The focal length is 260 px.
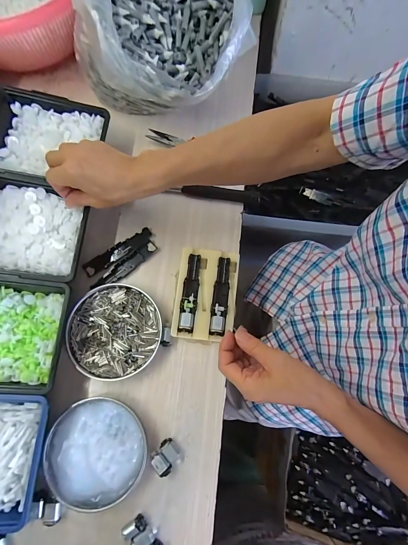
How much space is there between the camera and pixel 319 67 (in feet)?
1.989

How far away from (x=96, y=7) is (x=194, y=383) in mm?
527

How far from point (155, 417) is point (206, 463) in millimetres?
94

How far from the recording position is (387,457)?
24.7 centimetres

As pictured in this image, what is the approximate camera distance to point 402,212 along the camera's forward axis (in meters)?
0.261

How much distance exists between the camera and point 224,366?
295mm

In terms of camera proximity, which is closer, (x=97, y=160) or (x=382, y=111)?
(x=382, y=111)

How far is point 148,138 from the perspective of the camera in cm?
49.2

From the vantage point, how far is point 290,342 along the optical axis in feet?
1.462

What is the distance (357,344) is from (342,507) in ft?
1.623

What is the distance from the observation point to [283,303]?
0.480 meters

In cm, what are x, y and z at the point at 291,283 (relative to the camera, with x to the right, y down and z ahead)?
(16.9, 2.8, 49.1)

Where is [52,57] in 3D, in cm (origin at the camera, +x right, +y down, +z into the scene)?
(-27.4, -38.4, 52.9)

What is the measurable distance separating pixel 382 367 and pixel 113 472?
361 millimetres

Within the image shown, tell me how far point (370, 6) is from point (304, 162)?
0.429 metres

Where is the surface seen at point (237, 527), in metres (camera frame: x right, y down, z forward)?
(0.076, 0.574, 0.527)

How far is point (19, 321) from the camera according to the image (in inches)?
14.36

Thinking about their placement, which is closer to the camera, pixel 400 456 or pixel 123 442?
pixel 400 456

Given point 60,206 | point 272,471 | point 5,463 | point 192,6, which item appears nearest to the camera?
point 5,463

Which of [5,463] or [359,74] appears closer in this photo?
[5,463]

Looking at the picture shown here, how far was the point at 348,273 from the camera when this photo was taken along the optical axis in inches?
14.62

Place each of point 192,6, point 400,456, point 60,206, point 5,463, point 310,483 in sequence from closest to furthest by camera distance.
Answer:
point 400,456, point 5,463, point 60,206, point 192,6, point 310,483

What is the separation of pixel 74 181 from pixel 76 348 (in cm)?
22.6
